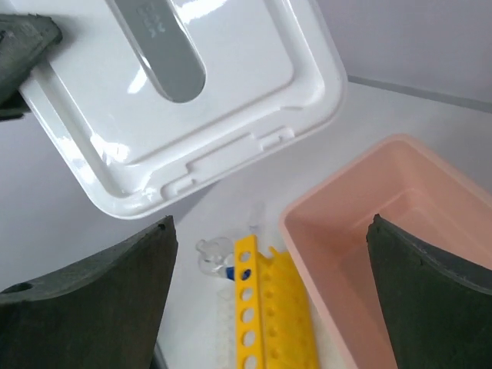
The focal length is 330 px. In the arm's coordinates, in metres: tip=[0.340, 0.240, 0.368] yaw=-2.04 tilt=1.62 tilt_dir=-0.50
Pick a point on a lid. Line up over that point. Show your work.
Lid: at (181, 84)
Spot straight below the gripper: below the image
Error right in the image ≈ -0.055 m
Error up in the image ≈ 0.118 m
Image right, in the arm's axes = (cos(yaw), sin(yaw)) = (cos(-2.04), sin(-2.04)) = (-0.452, -0.892)
Image up, in the arm's axes = (-sin(yaw), cos(yaw)) = (0.892, -0.452)
Move = error right * image right + error up * image up = -0.055 * (-0.452, -0.892) + 0.118 * (0.892, -0.452) = (0.130, -0.004) m
Target = tip + move = (0.340, 0.240) + (0.130, -0.004) = (0.470, 0.236) m
Length of the move = sqrt(0.130^2 + (-0.004)^2) = 0.130 m
Lined up to begin with (within 0.02 m)? 0.130 >= 0.02, so no
